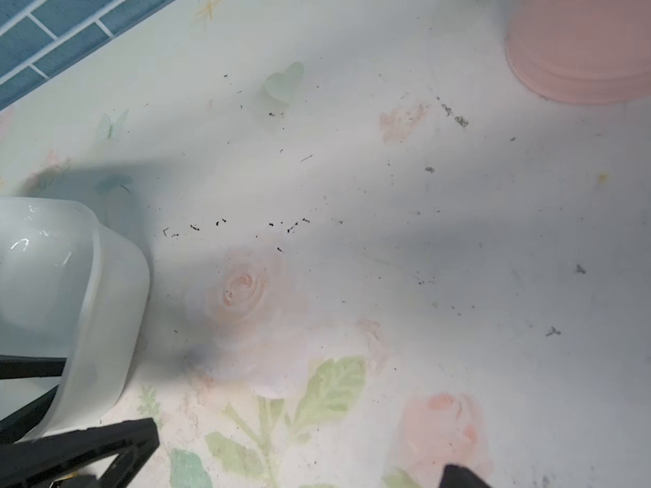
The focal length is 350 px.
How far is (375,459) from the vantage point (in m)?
0.196

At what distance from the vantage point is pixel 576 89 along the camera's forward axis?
22.9 cm

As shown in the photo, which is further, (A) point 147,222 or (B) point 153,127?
(B) point 153,127

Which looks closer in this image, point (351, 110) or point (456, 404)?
point (456, 404)

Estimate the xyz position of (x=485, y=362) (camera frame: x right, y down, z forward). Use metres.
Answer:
(0.081, 0.059, 0.200)

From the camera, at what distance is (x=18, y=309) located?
287 mm

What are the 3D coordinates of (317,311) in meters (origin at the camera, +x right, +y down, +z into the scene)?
(-0.006, 0.042, 0.232)

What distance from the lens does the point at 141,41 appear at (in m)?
0.388

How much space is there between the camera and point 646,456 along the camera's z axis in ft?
0.568

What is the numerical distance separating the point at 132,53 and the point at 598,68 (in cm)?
40.9

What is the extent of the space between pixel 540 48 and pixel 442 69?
0.056m

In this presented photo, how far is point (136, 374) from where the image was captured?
0.831 ft

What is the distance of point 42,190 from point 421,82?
1.327 ft

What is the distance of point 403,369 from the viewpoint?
0.208 metres

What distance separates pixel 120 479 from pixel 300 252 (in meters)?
0.163

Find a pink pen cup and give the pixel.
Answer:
(603, 39)

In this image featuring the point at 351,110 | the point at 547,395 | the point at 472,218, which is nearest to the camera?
the point at 547,395

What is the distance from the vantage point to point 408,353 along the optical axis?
210mm
